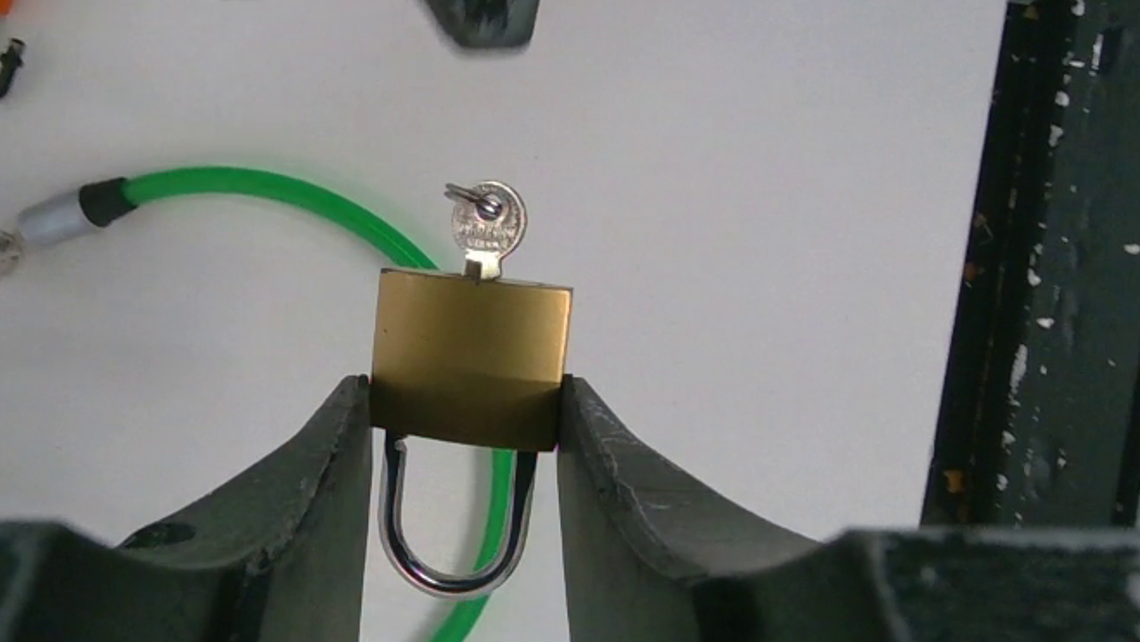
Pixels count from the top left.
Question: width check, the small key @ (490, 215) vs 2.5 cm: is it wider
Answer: no

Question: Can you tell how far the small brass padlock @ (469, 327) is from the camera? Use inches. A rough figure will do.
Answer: It's 5 in away.

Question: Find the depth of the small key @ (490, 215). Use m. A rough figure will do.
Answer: About 0.13 m from the camera.

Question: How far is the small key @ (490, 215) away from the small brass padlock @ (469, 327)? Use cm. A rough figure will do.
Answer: Around 2 cm, point to point.

